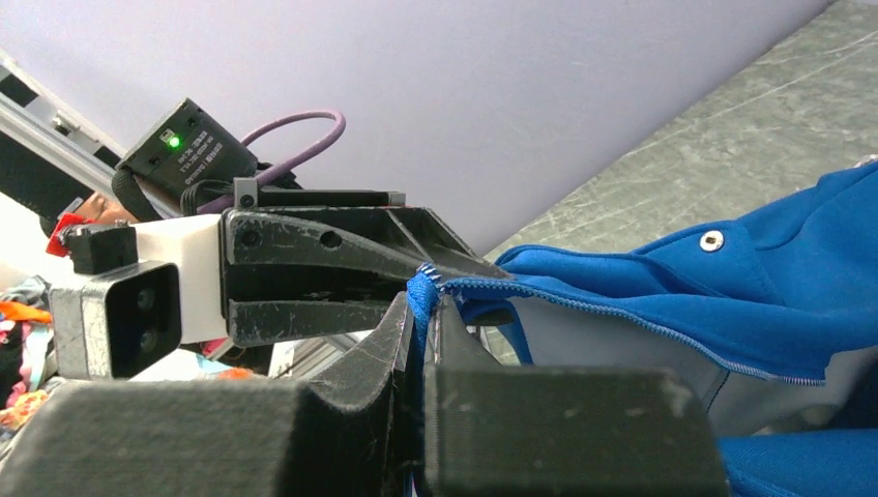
the zipper teeth at (462, 284) L/R: right
